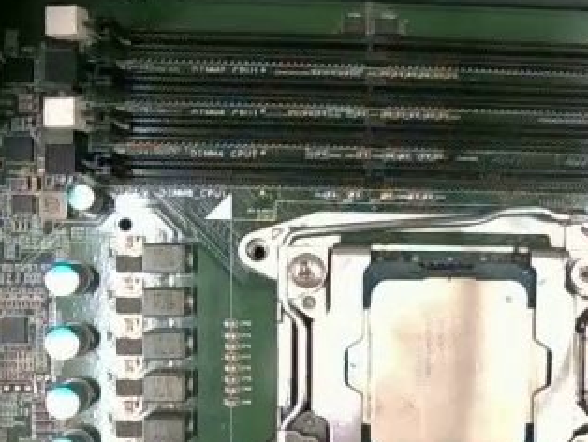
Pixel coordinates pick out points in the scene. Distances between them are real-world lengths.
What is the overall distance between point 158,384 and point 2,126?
0.074 meters

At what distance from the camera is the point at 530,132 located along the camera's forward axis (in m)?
0.186

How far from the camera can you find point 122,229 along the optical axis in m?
0.192

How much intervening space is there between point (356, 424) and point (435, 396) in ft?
0.067

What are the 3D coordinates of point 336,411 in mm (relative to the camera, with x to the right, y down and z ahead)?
(10, 47, 179)

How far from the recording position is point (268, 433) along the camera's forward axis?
0.186 meters

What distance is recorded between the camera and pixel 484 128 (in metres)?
0.187

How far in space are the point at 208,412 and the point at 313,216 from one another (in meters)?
0.056

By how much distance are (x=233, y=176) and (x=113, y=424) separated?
6.8 cm

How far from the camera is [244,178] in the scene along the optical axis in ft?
0.623

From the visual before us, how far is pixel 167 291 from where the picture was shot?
0.183 metres

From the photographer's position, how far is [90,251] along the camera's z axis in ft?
0.630

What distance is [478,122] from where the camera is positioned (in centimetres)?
18.8

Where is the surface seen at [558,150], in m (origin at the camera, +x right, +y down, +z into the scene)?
(0.068, -0.018, 0.186)

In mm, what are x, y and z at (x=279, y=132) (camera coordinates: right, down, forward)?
(-3, -22, 189)

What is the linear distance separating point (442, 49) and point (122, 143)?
8.2 centimetres

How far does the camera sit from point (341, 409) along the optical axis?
0.179m

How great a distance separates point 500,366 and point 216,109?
95mm
